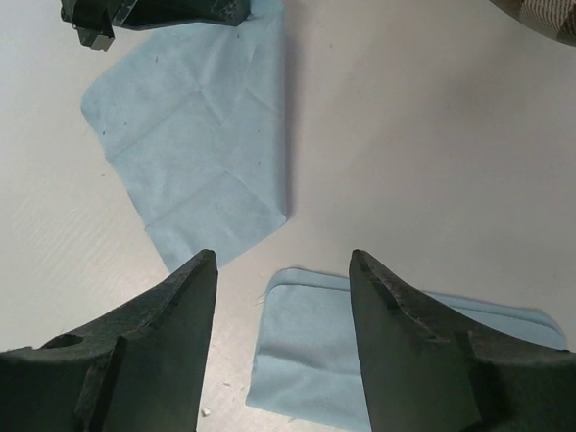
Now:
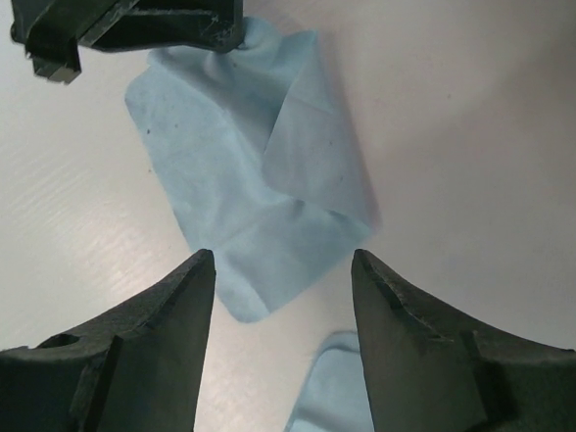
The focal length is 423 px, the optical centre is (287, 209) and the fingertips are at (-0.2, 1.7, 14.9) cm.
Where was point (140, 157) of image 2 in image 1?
[98, 157]
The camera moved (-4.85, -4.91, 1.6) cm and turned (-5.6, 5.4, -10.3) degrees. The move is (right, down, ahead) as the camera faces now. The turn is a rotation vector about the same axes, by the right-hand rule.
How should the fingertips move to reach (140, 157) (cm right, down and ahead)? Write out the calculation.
Match in image 1: (98, 157)
Lens distortion: small
With the camera's turn undone = (98, 157) rotated by (5.6, -5.4, 10.3) degrees = (61, 72)
Shift in y = 72 − 157 = -85 px
Pixels from centre = 72 − 209 = -137 px
Depth = (focal length × move down − pixels from centre × move ahead) ÷ shift = (423 × (-4.91) − (-137) × 1.6) ÷ (-85) = (-2076.93 − (-219.2)) ÷ (-85) = -1857.73 ÷ (-85) = 21.9 cm
Right of the camera = (x − centre x) × depth ÷ focal length = (140 − 287) × 21.9 ÷ 423 = -7.6 cm
Down from the camera = (y − centre y) × depth ÷ focal length = (157 − 209) × 21.9 ÷ 423 = -2.7 cm
From the fingertips = (right, down, depth) − fingertips = (-7.6, -2.7, 21.9) − (-0.2, 1.7, 14.9) = (-7.4, -4.4, 7.0) cm
Would the fingertips close on that exact spot? no
